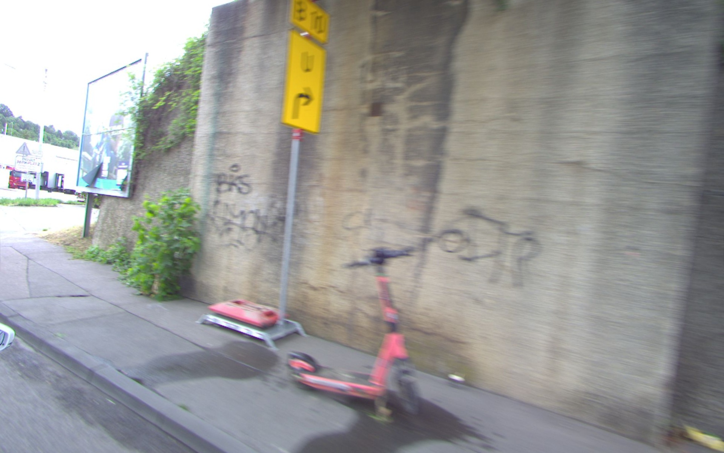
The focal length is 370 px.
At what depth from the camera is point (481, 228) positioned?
3.45 metres

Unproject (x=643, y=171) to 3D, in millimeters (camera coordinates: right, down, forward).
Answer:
(2191, -492, 2916)

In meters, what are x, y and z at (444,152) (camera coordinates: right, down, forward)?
(0.79, -0.80, 3.66)

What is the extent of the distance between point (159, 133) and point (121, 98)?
166 centimetres

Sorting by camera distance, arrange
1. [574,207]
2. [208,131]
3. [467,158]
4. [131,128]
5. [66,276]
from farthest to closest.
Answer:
[131,128], [66,276], [208,131], [467,158], [574,207]

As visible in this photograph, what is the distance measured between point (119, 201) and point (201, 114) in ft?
12.3

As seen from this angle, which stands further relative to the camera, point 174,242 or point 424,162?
point 174,242

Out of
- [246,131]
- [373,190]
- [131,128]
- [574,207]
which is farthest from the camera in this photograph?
[131,128]

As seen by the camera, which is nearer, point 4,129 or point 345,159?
point 345,159

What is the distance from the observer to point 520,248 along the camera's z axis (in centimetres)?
331

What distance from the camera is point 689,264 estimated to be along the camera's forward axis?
3231 mm

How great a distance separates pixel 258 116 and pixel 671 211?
4.49 metres

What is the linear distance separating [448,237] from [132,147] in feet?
22.0

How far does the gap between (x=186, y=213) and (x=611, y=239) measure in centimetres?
510

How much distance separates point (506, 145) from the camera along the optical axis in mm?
3394

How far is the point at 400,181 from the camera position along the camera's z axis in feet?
12.7

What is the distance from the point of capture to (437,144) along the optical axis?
3694 mm

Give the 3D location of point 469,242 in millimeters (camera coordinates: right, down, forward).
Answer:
(1004, 53, 3528)

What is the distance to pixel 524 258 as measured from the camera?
3278 millimetres

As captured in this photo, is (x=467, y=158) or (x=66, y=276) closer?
(x=467, y=158)

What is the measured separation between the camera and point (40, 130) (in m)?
24.7

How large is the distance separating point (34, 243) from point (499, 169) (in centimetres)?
1035

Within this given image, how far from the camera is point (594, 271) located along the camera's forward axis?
9.93 feet
